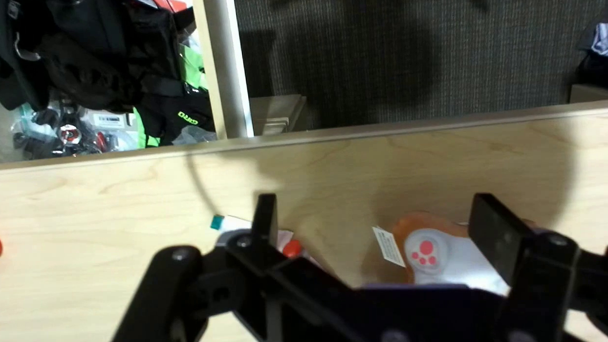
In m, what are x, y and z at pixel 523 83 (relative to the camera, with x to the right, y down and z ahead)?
(0.601, -0.240, 0.979)

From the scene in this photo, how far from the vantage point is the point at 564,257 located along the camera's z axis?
0.344ft

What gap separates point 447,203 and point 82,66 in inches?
14.68

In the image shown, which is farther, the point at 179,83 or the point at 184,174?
the point at 179,83

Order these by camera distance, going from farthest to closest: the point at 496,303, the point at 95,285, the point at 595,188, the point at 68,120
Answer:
the point at 68,120 > the point at 95,285 > the point at 595,188 > the point at 496,303

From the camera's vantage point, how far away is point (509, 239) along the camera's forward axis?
12.9 cm

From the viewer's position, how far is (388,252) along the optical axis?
0.284 m

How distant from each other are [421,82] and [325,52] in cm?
28.0

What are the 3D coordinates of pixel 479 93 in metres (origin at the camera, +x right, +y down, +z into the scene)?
(0.489, -0.218, 0.996)

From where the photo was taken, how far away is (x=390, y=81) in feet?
3.288

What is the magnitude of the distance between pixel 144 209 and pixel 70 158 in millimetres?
82

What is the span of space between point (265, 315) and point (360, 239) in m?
0.215

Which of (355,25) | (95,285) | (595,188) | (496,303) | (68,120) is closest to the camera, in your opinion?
(496,303)

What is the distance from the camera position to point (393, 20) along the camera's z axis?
0.944 meters

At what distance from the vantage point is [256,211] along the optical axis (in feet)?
0.454

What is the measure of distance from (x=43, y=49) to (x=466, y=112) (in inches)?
38.48

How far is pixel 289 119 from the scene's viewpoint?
72.6 centimetres

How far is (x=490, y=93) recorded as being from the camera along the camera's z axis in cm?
99.4

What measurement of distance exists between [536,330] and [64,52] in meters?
0.432

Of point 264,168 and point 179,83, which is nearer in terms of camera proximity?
point 264,168

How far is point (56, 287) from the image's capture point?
0.355m

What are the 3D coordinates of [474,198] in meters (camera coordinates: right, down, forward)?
(0.075, 0.012, 0.156)

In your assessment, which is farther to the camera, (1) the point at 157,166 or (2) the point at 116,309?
(2) the point at 116,309
